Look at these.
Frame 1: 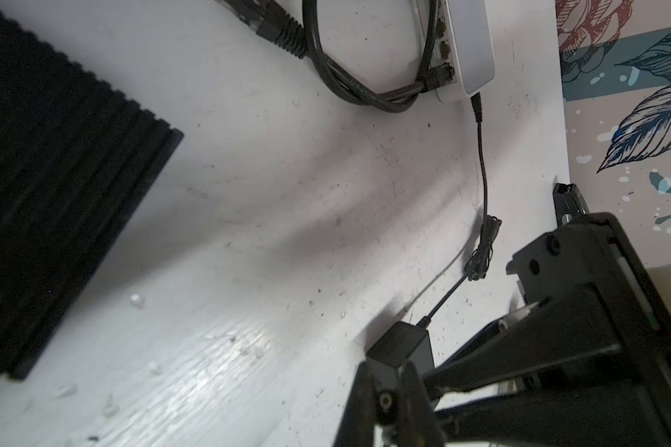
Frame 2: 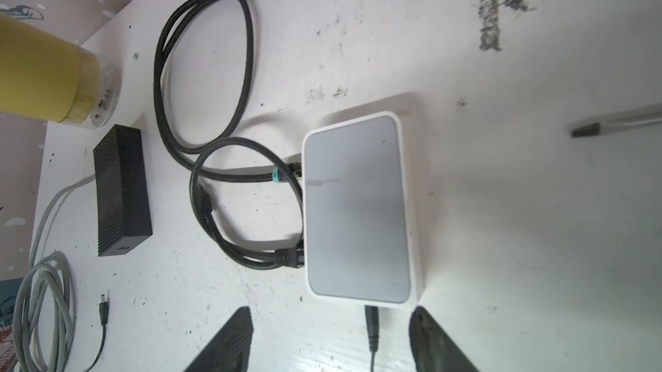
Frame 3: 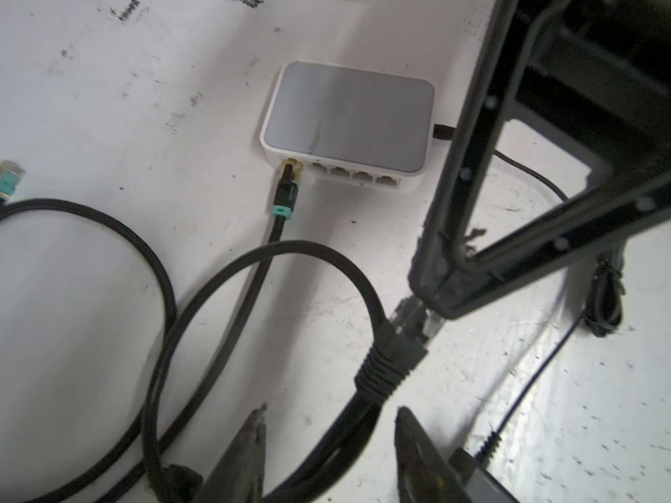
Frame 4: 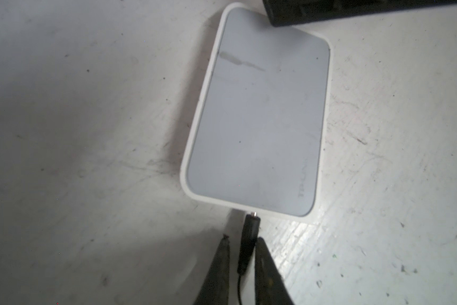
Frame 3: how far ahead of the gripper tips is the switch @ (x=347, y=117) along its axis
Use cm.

~14.0 centimetres

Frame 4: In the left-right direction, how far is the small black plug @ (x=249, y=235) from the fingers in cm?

right by 0.5 centimetres

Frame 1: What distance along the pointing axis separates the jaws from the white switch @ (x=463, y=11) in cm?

~20.8 centimetres

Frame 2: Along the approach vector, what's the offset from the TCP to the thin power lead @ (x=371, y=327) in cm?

~3.0 centimetres

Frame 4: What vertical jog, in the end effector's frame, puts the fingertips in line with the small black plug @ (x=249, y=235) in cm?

up by 0.5 centimetres

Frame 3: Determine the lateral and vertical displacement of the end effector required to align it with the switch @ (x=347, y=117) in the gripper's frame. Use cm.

right by 1.4 centimetres; up by 7.2 centimetres

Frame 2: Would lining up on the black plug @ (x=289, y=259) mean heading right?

no

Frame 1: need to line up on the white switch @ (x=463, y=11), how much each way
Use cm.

right by 6.2 centimetres; up by 8.9 centimetres

